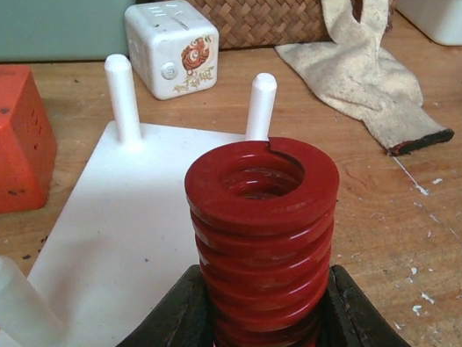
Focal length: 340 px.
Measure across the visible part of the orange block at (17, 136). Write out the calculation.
Actual size ≈ 8.2 cm
Endpoints: (17, 65), (17, 211)
Apparent size = 211 - 65 = 146 px
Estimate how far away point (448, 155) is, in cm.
28.2
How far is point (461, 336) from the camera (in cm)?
17.7
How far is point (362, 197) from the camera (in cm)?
23.7
